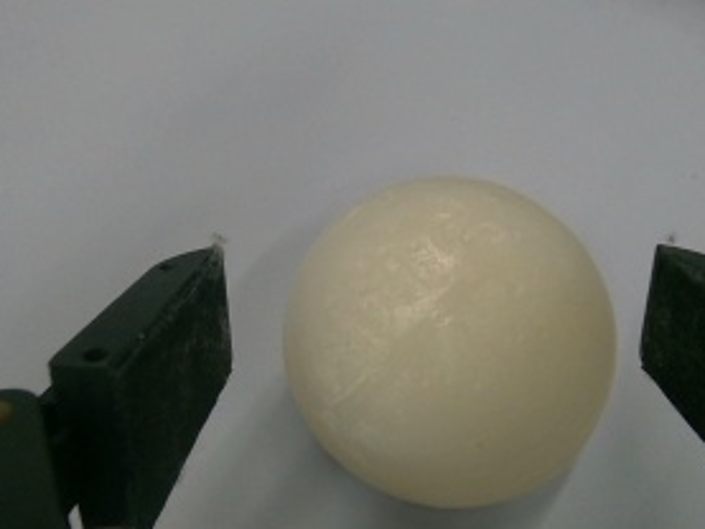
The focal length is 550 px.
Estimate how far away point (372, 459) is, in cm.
10.0
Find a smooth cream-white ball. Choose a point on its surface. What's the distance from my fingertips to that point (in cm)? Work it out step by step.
Where the fingertips would meet: pixel (426, 283), depth ≈ 11.4 cm
Smooth cream-white ball: pixel (451, 326), depth ≈ 10.4 cm
Forward = object depth - fingertip depth = 10.4 - 11.4 = -1.0 cm
Right of the fingertips ≈ 0.4 cm
Down from the fingertips ≈ 0.7 cm
Straight-line distance = sqrt(forward^2 + right^2 + down^2) = sqrt((-1.0)^2 + 0.4^2 + 0.7^2) = 1.3 cm
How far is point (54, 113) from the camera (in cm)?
16.9
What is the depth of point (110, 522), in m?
0.067
